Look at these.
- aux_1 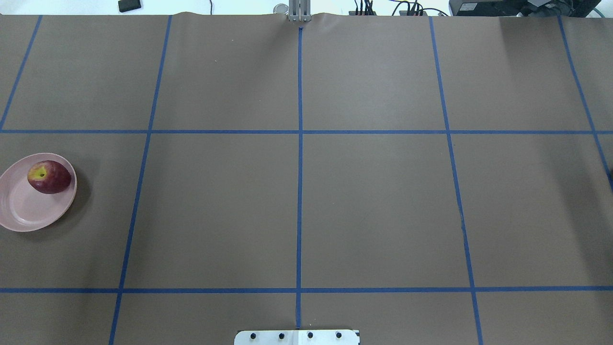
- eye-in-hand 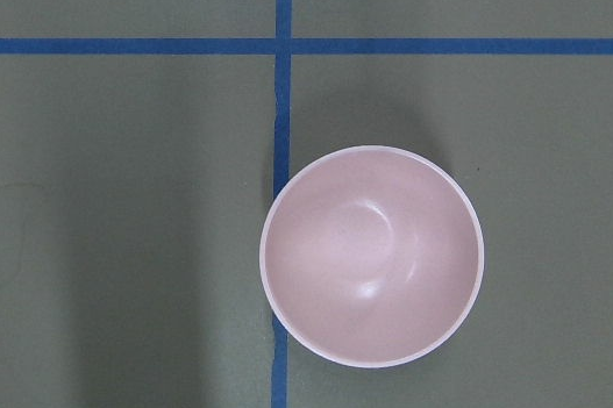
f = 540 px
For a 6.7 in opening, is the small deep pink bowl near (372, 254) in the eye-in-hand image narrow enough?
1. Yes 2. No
1
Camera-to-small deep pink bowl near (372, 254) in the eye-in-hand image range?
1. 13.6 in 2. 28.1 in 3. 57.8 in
1
